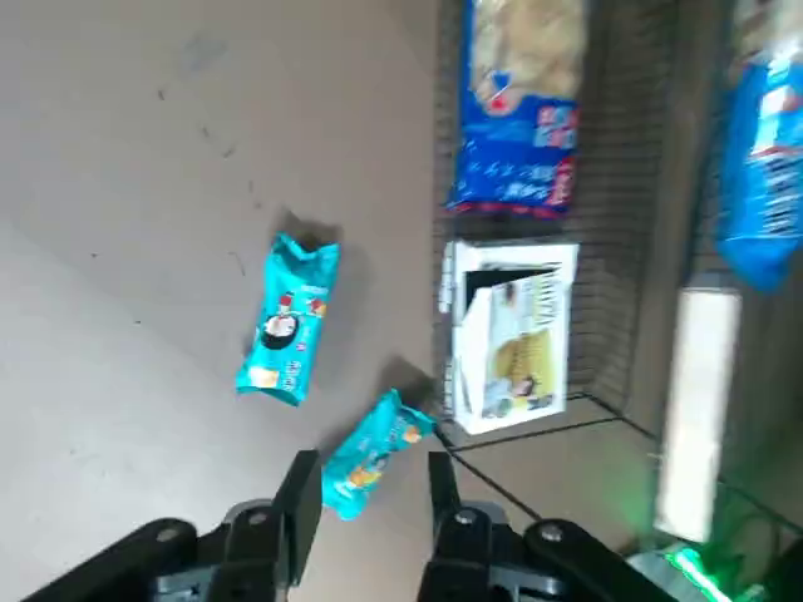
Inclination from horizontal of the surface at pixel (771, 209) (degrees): 31 degrees
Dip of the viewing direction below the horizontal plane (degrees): 68 degrees
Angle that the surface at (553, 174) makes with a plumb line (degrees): 71 degrees
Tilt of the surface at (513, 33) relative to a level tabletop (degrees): 6 degrees
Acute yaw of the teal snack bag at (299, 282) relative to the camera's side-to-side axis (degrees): 74 degrees
